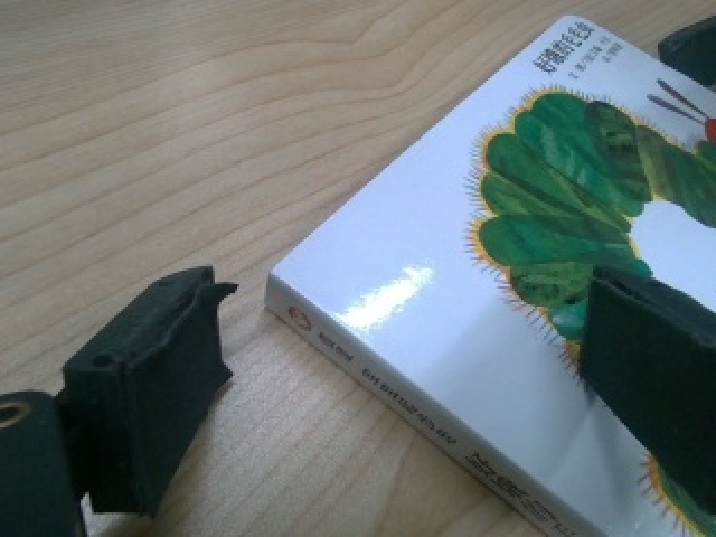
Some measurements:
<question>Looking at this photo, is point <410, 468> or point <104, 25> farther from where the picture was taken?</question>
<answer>Point <104, 25></answer>
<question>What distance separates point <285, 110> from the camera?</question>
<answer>Around 14.9cm</answer>
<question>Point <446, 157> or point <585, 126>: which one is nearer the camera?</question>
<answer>Point <446, 157></answer>
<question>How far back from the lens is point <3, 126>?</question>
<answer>Around 12.3cm</answer>
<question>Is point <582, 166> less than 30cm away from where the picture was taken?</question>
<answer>Yes</answer>
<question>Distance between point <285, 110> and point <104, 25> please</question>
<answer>Around 6.4cm</answer>
